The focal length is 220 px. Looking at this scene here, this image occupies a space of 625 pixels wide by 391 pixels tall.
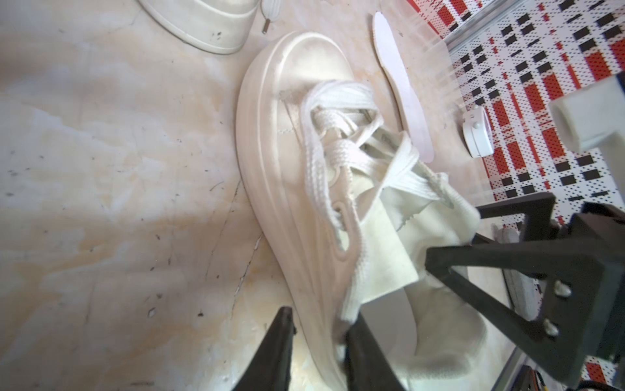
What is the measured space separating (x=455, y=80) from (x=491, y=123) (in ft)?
0.493

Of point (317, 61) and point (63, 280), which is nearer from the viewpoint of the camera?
point (63, 280)

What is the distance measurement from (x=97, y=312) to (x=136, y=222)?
0.039 meters

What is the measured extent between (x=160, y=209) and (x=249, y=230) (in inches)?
2.01

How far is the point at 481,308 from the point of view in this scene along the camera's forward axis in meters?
0.137

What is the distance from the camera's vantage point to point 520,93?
0.563 metres

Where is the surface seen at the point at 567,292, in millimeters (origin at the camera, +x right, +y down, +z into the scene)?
(126, 47, 110)

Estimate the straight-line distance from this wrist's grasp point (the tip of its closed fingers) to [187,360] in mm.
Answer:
73

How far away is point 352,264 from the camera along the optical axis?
3.25 inches

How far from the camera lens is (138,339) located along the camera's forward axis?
0.103m

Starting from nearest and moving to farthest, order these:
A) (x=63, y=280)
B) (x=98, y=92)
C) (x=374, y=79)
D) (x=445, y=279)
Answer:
(x=63, y=280) < (x=98, y=92) < (x=445, y=279) < (x=374, y=79)

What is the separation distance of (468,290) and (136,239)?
19.6 cm

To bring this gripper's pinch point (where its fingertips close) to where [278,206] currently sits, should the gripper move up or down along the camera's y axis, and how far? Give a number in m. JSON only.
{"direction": "up", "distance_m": 0.043}

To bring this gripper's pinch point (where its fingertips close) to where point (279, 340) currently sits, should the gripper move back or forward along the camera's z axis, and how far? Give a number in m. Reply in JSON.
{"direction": "back", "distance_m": 0.023}

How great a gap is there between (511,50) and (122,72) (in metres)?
0.831

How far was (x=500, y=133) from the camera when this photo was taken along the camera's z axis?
593 millimetres

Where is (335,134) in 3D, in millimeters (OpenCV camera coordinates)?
(11, -30, 121)

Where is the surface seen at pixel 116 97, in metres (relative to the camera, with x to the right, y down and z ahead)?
(-0.109, -0.049, 0.120)

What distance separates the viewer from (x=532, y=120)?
1.779 feet

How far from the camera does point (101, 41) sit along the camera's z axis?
12.2 centimetres

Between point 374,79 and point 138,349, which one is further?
point 374,79

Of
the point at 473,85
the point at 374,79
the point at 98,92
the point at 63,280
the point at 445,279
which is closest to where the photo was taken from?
the point at 63,280

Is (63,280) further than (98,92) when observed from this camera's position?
No

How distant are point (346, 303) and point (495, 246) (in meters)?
0.113

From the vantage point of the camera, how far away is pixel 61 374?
8.7cm

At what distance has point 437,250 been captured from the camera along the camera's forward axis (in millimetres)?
152

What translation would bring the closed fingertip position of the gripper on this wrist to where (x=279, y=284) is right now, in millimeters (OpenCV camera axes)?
(-25, 9, 56)
